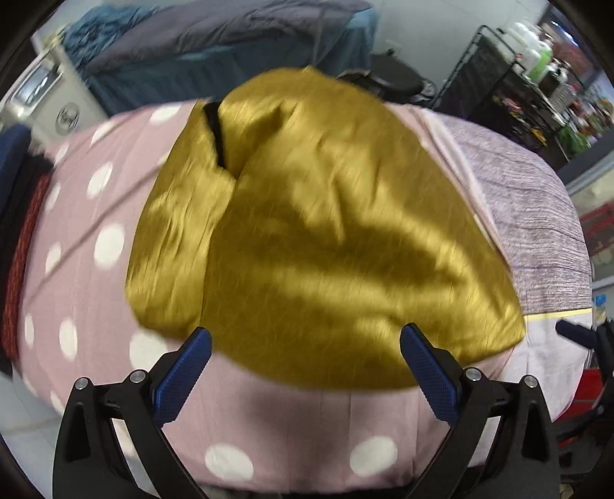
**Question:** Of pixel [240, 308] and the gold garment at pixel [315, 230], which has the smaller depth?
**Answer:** the gold garment at pixel [315, 230]

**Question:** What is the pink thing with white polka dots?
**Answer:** It is a polka-dot cloth covering the surface in front of you.

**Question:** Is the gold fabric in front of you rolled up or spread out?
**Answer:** The gold fabric is spread out, with part of it folded over on the left.

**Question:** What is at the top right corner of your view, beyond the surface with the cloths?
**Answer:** It is a dark rack or cart holding bottles and other small items.

